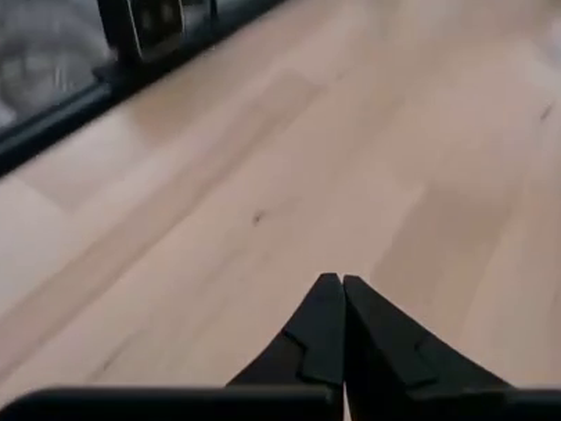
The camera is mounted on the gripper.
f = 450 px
Quick one: depth of point column 184, row 147? Answer: 263 mm
Which is at less depth: point column 49, row 377 or point column 520, row 89? Answer: Point column 49, row 377
please estimate depth for point column 341, row 183 Answer: 254 mm
Which one is closer to the lens, point column 395, row 32 or point column 204, row 168, in this image? Answer: Point column 204, row 168
Depth to point column 76, row 180, please. Answer: 240 mm
What is the Euclidean distance between point column 520, row 89 and point column 341, row 183? Answer: 185 mm
Calculate the distance from point column 204, row 168 to point column 49, row 377. Answer: 127 mm
